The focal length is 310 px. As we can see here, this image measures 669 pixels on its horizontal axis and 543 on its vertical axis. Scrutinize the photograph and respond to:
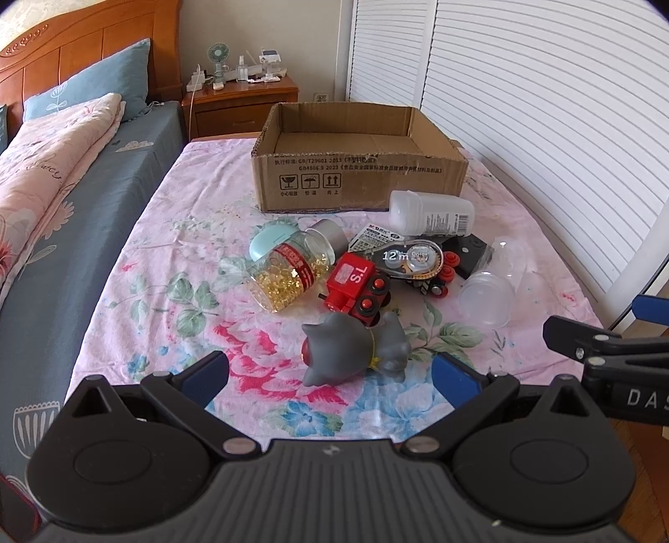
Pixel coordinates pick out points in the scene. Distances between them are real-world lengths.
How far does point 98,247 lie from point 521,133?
2.784 feet

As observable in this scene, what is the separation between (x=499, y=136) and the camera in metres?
0.571

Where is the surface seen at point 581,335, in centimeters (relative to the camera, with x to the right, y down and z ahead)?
(11.6, 2.5, 10.9)

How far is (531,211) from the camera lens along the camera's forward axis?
1.772 feet

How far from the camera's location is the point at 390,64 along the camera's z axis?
972 mm

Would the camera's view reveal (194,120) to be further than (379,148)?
Yes

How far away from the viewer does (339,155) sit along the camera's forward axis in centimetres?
31.5

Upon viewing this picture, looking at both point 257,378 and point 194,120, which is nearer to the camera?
point 257,378

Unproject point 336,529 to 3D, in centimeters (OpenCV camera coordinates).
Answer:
(0.1, 3.9, 3.8)

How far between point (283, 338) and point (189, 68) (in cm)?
152.1

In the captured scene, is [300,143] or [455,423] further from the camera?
[300,143]

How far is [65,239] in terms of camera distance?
0.446m

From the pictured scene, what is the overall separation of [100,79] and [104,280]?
1.022 meters

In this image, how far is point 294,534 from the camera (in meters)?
0.036

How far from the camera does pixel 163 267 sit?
0.299 meters

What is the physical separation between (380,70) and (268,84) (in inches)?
18.57

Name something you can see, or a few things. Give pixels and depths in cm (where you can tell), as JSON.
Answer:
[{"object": "clear jar", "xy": [491, 292]}, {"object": "wooden nightstand", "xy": [242, 100], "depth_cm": 104.2}, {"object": "red toy train", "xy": [358, 286], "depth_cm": 25.1}, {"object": "open cardboard box", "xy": [359, 183], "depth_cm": 34.4}, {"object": "blue sheet", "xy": [62, 233]}, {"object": "white bottle", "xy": [430, 213], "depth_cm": 30.5}]

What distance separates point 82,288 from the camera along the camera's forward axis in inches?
14.66
